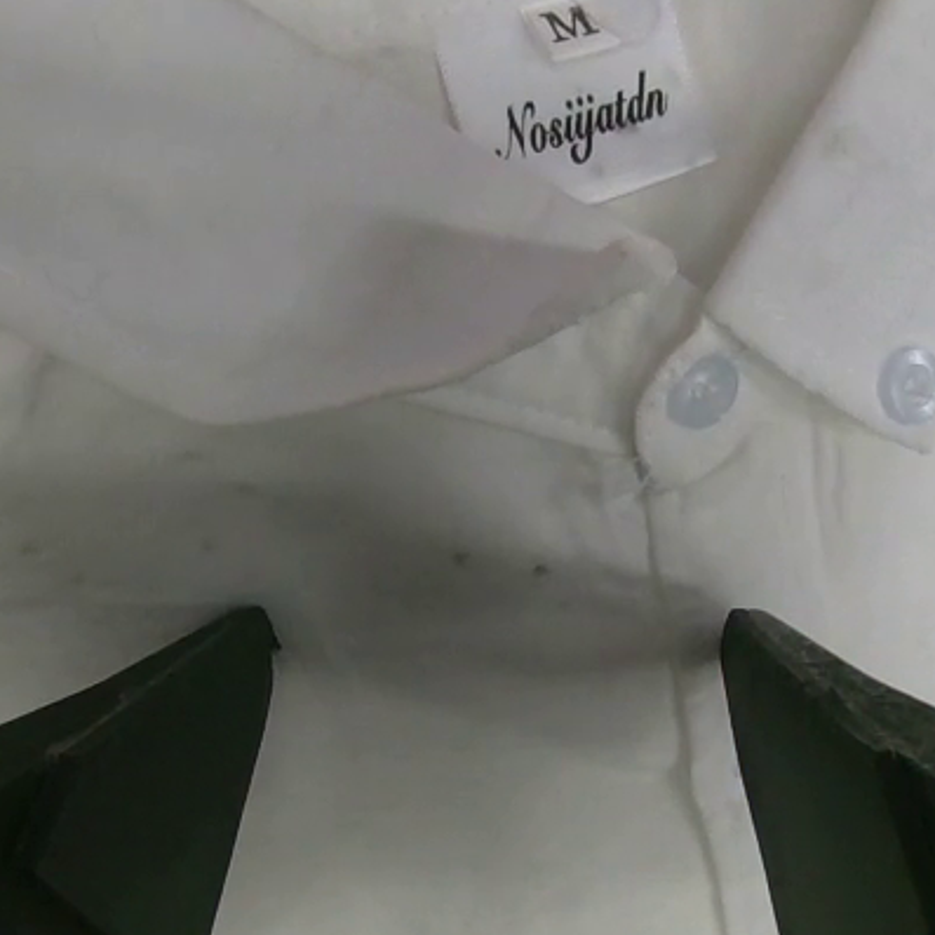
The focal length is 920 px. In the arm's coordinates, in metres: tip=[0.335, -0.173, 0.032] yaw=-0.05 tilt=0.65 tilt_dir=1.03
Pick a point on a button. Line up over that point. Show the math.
Button: at (703, 395)
Going straight down, the gripper lands at: (493, 625)
Gap right in the image ≈ 0.032 m
Gap up in the image ≈ 0.038 m
Image right, in the arm's axes = (cos(yaw), sin(yaw)) = (cos(-0.05), sin(-0.05)) = (0.999, -0.050)
Image up, in the arm's axes = (-sin(yaw), cos(yaw)) = (0.050, 0.999)
Move = gap right × image right + gap up × image up = 0.032 × (0.999, -0.050) + 0.038 × (0.050, 0.999) = (0.034, 0.036) m
Goal = tip + move = (0.335, -0.173) + (0.034, 0.036) = (0.369, -0.137) m
Distance to move = √(0.034² + 0.036²) = 0.050 m
Lined up before moving (within 0.02 m)? 0.050 ≥ 0.02, so no
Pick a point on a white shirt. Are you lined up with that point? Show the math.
White shirt: at (212, 332)
Going straight down, the gripper lands at: (493, 625)
Gap right in the image ≈ -0.039 m
Gap up in the image ≈ 0.050 m
Image right, in the arm's axes = (cos(yaw), sin(yaw)) = (cos(-0.05), sin(-0.05)) = (0.999, -0.050)
Image up, in the arm's axes = (-sin(yaw), cos(yaw)) = (0.050, 0.999)
Move = gap right × image right + gap up × image up = -0.039 × (0.999, -0.050) + 0.050 × (0.050, 0.999) = (-0.036, 0.052) m
Goal = tip + move = (0.335, -0.173) + (-0.036, 0.052) = (0.299, -0.121) m
Distance to move = √((-0.036)² + 0.052²) = 0.063 m
Lined up (within 0.02 m)? 0.063 ≥ 0.02, so no
